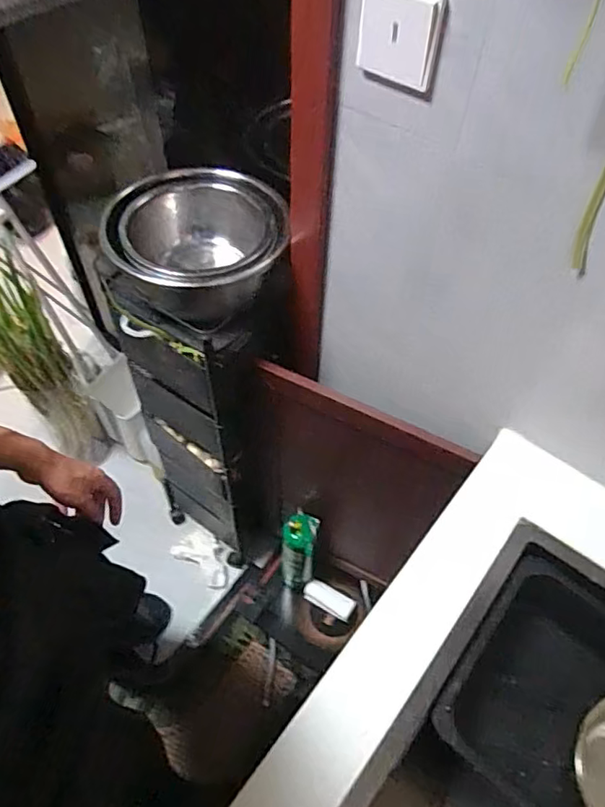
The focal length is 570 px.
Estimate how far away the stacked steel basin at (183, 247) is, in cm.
91.3
